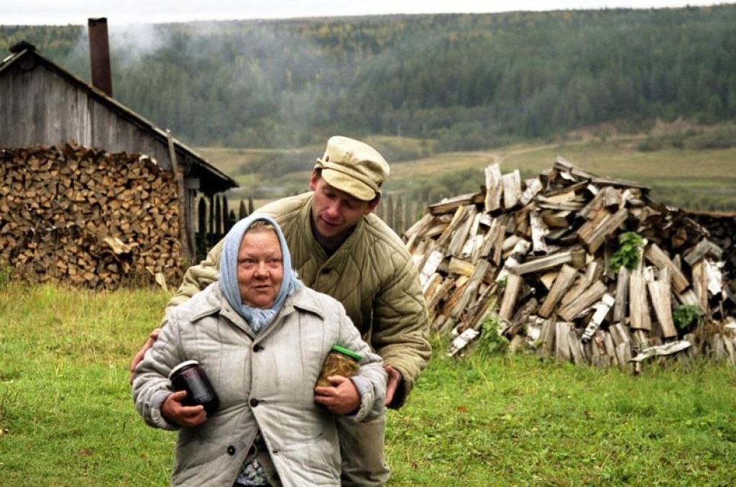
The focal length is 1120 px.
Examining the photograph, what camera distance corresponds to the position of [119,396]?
8797 mm

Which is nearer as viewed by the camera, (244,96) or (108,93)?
(108,93)

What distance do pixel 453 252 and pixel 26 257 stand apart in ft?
21.1

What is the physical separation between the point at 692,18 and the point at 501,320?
42.4 meters

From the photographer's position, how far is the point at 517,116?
4450 cm

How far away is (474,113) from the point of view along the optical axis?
44625 mm

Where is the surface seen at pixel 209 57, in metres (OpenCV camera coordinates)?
(-6.09, -7.15, 42.91)

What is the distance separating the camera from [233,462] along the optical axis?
12.0 feet

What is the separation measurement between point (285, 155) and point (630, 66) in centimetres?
1565

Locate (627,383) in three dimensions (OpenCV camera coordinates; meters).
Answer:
(2.30, 1.24, 9.91)

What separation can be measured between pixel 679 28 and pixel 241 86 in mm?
19566

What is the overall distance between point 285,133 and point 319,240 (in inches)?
1499

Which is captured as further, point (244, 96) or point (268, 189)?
point (244, 96)

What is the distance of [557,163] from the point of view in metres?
12.1

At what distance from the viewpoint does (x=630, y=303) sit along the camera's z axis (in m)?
10.9

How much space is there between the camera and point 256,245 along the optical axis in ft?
12.1

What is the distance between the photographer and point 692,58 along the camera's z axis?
1736 inches

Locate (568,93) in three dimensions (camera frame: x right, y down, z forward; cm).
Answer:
(821, -614, 4566)

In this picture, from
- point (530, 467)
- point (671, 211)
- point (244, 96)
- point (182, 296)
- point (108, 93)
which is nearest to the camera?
point (182, 296)

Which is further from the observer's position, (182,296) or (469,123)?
(469,123)

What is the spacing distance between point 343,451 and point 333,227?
0.92 meters

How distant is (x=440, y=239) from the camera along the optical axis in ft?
40.0

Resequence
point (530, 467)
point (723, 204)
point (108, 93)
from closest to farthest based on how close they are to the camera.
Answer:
point (530, 467), point (108, 93), point (723, 204)
